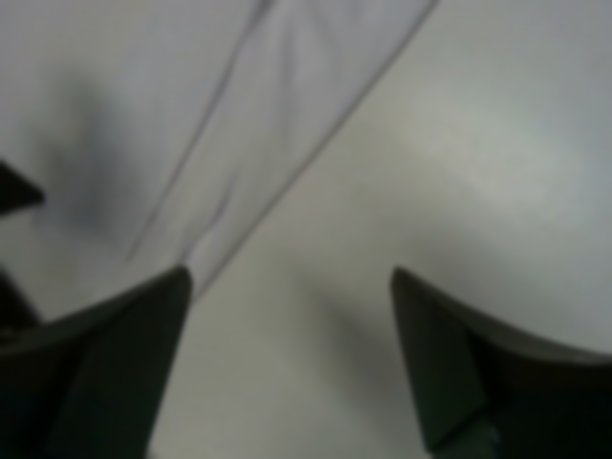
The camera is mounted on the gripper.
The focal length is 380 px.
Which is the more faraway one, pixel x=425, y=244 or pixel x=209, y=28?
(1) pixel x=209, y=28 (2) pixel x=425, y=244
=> 1
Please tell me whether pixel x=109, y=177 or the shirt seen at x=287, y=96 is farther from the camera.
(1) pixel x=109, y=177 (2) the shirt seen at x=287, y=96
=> 1
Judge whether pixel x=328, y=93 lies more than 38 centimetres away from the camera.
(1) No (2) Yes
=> 1
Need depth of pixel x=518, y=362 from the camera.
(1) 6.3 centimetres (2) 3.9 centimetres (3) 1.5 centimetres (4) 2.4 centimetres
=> 1
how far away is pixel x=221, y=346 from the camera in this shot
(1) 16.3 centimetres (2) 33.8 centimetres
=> 2
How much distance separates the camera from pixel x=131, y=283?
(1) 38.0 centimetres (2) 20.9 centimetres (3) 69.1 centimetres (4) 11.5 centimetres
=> 1
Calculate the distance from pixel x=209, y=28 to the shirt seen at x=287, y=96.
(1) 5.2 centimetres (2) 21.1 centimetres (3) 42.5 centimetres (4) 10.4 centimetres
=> 4
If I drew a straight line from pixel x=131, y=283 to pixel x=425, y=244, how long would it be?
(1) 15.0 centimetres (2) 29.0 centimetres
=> 2
